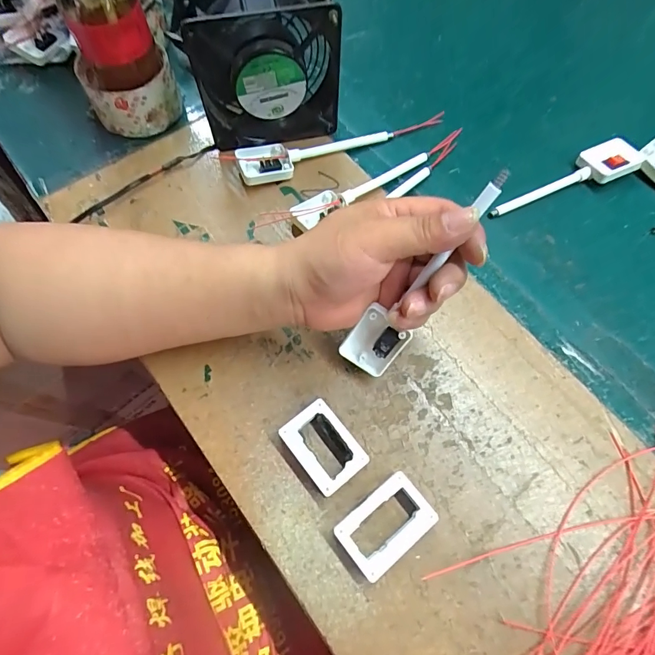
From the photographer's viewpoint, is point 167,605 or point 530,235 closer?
point 167,605

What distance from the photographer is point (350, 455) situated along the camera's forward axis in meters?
0.29

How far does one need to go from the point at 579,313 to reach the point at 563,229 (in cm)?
8.3

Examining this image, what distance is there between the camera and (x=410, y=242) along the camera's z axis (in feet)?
0.77

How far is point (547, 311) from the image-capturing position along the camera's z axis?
0.35m

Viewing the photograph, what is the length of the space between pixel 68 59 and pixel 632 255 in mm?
589

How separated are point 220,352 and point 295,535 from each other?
14.6cm

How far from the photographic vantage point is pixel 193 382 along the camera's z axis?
31.7 cm

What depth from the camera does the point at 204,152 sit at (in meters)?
0.40

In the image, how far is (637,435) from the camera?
309 mm

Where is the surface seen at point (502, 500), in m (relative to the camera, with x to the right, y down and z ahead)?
(0.124, 0.123, 0.291)

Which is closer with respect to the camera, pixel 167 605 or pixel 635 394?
pixel 167 605

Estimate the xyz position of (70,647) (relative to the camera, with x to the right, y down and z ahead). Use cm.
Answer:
(-11.4, 14.2, 18.2)

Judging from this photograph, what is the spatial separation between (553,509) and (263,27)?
0.42 meters

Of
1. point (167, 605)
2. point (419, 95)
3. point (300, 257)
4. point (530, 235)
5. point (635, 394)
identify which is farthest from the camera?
point (419, 95)

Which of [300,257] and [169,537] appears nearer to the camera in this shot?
[300,257]

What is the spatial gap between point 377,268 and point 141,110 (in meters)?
0.30

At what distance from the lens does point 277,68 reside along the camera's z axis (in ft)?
1.09

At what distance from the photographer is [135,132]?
1.319 ft

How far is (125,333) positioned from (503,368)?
28.4cm

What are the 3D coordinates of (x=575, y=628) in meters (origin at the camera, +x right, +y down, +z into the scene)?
(0.159, 0.193, 0.263)

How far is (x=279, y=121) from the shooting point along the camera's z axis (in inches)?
15.05

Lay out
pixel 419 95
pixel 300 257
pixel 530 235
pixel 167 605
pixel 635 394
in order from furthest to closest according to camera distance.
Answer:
pixel 419 95 > pixel 530 235 > pixel 635 394 > pixel 167 605 > pixel 300 257
